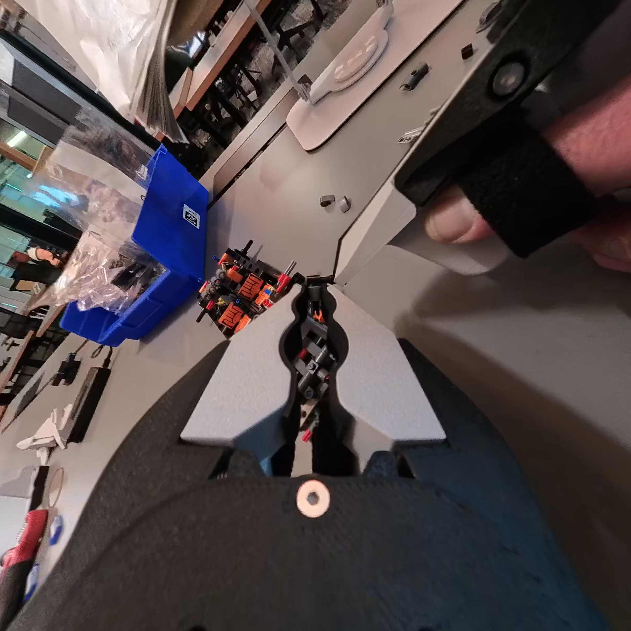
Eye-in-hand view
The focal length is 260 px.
In this image, the depth of the surface at (x=629, y=88) is roughly 6 cm.
Ranking the white stand at (x=327, y=112) and the surface at (x=292, y=99) by depth, the farther comes out as the surface at (x=292, y=99).
The surface at (x=122, y=451) appears at a camera distance of 6 cm.
Between the blue bin at (x=164, y=246) and the white stand at (x=327, y=112), the distance is 28 cm.
The estimated depth of the blue bin at (x=164, y=246) from the camera is 35 cm.
Measured point to point, the surface at (x=326, y=259) and the surface at (x=477, y=211) are 16 cm apart.
In the real scene, the surface at (x=172, y=226) and the surface at (x=122, y=451) are separated by 39 cm, point to point.
The Euclidean distance from the surface at (x=629, y=88) to the surface at (x=292, y=99) measures 51 cm.
